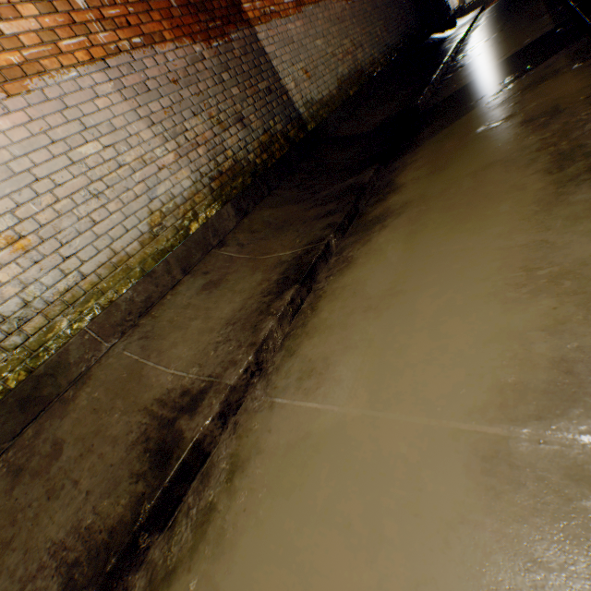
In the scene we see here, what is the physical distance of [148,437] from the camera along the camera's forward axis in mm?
1567

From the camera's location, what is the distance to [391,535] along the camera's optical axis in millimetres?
735

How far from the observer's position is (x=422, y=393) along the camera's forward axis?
970 millimetres

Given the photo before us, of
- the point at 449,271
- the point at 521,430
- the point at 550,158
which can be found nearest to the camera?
the point at 521,430

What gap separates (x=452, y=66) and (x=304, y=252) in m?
6.02

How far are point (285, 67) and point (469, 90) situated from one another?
276cm

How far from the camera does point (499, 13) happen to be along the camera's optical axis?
24.7 ft

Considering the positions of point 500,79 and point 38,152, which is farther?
point 500,79

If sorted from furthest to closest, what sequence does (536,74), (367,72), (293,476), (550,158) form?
(367,72)
(536,74)
(550,158)
(293,476)

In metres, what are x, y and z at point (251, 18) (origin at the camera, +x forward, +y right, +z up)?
(4.26, -0.63, 3.99)

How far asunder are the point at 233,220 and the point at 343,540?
3.10 metres

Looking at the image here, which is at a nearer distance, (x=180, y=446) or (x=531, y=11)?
(x=180, y=446)

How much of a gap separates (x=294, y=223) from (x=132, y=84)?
82.1 inches

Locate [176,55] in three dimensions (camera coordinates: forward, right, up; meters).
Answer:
(3.30, -1.33, 2.68)

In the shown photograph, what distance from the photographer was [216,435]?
4.66 ft

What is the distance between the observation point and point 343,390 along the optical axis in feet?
3.91

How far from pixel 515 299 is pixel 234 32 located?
4889 mm

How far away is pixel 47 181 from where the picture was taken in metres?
2.32

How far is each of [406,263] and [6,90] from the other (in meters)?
3.16

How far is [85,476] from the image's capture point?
1.56m

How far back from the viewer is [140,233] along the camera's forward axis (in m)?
2.75

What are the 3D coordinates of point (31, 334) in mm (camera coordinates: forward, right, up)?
(2117, -1889, -281)

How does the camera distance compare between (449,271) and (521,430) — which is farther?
(449,271)
